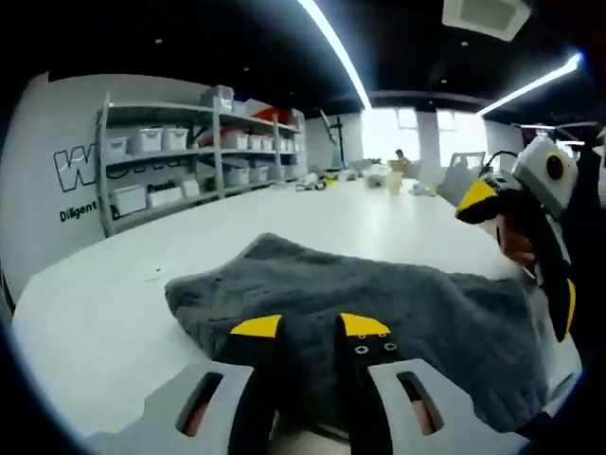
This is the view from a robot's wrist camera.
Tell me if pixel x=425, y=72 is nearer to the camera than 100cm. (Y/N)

N

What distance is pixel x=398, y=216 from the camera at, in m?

0.502

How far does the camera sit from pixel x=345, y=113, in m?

5.299

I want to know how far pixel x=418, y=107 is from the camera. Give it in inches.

169.3

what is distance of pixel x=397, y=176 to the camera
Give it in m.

0.859

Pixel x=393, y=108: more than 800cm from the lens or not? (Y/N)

N

